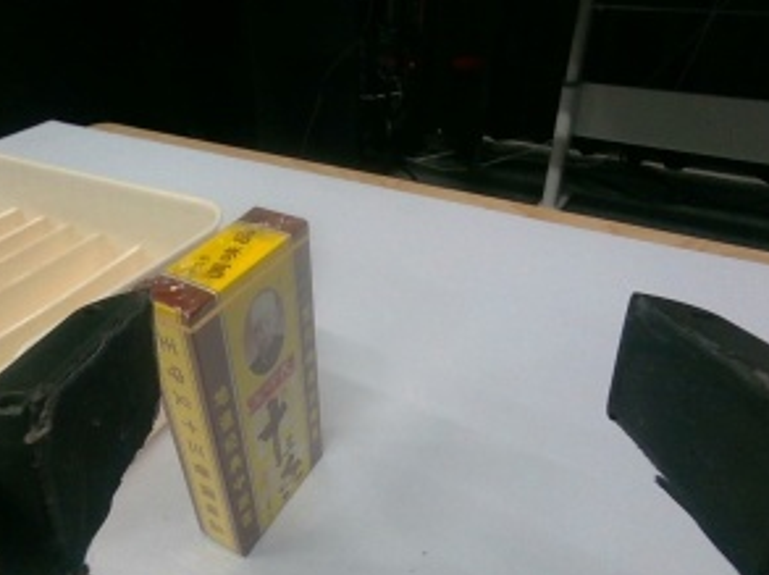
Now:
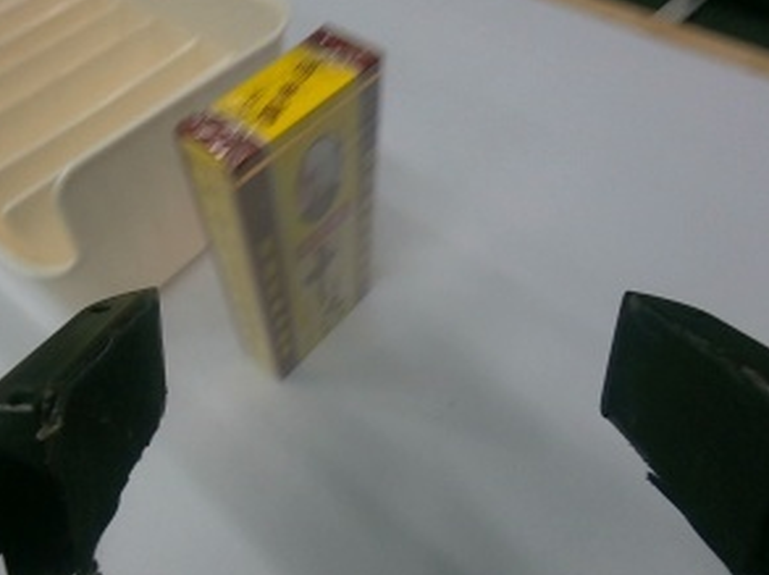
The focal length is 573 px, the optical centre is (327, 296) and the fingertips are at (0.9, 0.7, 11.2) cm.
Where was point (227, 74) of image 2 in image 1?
[169, 259]
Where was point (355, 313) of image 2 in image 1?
[312, 478]
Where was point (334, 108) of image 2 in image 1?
[273, 264]
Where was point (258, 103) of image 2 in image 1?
[207, 263]
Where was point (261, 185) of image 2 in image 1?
[213, 332]
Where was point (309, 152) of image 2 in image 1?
[254, 302]
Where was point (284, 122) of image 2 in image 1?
[231, 275]
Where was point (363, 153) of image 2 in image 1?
[301, 308]
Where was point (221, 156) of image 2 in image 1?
[178, 305]
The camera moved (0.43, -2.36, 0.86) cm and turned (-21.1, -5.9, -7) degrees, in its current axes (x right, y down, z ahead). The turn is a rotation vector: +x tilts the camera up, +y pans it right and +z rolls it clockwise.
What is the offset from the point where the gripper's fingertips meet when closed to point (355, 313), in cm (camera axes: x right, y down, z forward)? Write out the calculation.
In image 1: (312, 478)
Lens distortion: small
With the camera's turn undone = (312, 478) rotated by (21.1, 5.9, 7) degrees = (362, 262)
Shift in y = 262 - 313 = -51 px
Pixels from centre = 262 - 296 = -34 px
Depth = (focal length * move down - pixels from centre * move ahead) / shift = (573 * (-2.36) - (-34) * 0.86) / (-51) = (-1352.28 - (-29.24)) / (-51) = -1323.04 / (-51) = 25.9 cm
Right of the camera = (x - centre x) * depth / focal length = (355 - 327) * 25.9 / 573 = 1.3 cm
Down from the camera = (y - centre y) * depth / focal length = (313 - 296) * 25.9 / 573 = 0.8 cm
From the fingertips = (right, down, depth) - fingertips = (1.3, 0.8, 25.9) - (0.9, 0.7, 11.2) = (0.4, 0.1, 14.7) cm
Between the fingers? no
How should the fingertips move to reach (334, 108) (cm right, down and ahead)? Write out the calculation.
In image 1: (273, 264)
Lens distortion: small
With the camera's turn undone = (273, 264) rotated by (21.1, 5.9, 7) degrees = (349, 35)
Shift in y = 35 - 108 = -73 px
Pixels from centre = 35 - 296 = -261 px
Depth = (focal length * move down - pixels from centre * move ahead) / shift = (573 * (-2.36) - (-261) * 0.86) / (-73) = (-1352.28 - (-224.46)) / (-73) = -1127.82 / (-73) = 15.4 cm
Right of the camera = (x - centre x) * depth / focal length = (334 - 327) * 15.4 / 573 = 0.2 cm
Down from the camera = (y - centre y) * depth / focal length = (108 - 296) * 15.4 / 573 = -5.1 cm
From the fingertips = (right, down, depth) - fingertips = (0.2, -5.1, 15.4) - (0.9, 0.7, 11.2) = (-0.7, -5.8, 4.2) cm
Between the fingers? no
